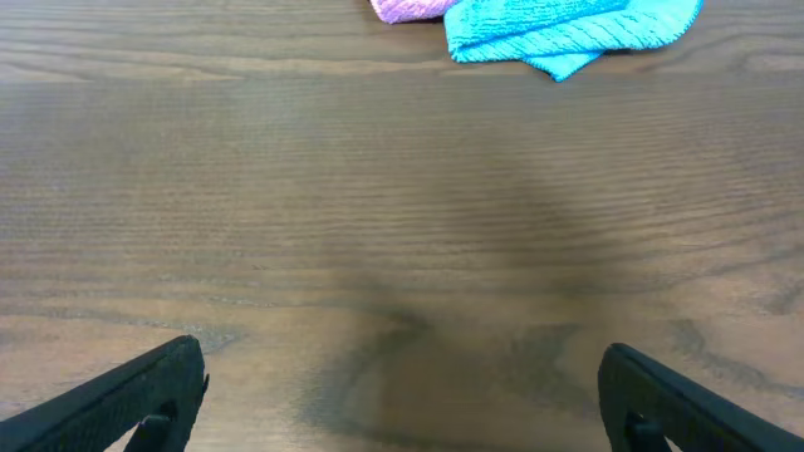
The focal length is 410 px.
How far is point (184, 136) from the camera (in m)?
0.254
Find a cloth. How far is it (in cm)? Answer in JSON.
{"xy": [554, 33], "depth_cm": 27.9}
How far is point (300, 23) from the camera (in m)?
0.312
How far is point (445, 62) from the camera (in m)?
0.290
